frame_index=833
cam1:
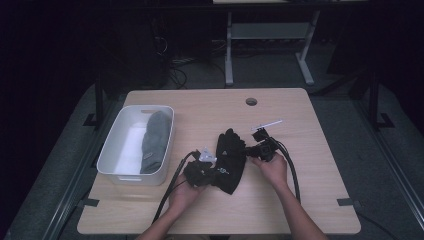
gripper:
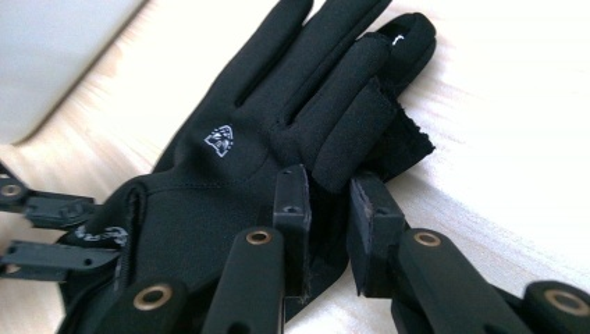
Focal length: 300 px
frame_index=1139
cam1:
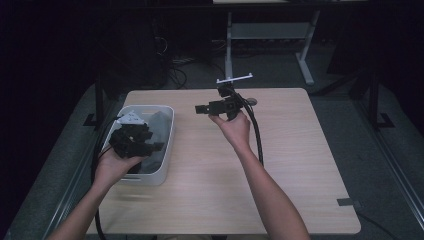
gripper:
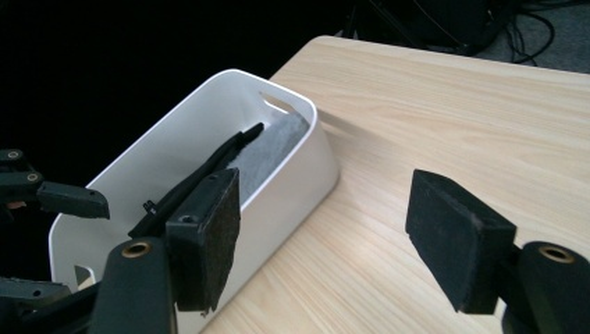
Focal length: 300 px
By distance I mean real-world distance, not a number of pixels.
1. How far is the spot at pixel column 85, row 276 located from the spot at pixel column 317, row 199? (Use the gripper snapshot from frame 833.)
111 millimetres
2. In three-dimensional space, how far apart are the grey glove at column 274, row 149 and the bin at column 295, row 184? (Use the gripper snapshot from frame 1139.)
43 millimetres
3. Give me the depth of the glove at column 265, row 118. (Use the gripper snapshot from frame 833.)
124 millimetres
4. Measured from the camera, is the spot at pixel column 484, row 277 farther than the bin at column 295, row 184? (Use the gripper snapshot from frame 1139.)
no
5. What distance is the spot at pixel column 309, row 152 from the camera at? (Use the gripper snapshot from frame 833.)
97 millimetres
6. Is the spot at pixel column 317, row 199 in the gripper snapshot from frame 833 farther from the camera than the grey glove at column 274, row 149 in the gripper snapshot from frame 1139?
no
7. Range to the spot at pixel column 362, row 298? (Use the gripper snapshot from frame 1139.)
251 millimetres
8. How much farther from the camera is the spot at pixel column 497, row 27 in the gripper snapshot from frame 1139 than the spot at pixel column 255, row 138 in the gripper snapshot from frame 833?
1047 millimetres
